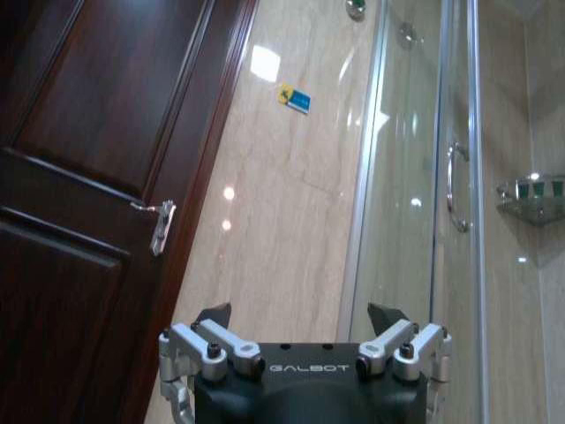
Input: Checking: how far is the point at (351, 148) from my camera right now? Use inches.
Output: 43.5
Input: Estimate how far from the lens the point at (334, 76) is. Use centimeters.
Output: 116.8
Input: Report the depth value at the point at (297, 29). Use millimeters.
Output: 1173
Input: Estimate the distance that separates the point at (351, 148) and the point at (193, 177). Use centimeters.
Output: 59.0
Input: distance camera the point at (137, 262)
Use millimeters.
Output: 916
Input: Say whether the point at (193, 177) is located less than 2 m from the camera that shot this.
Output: Yep.
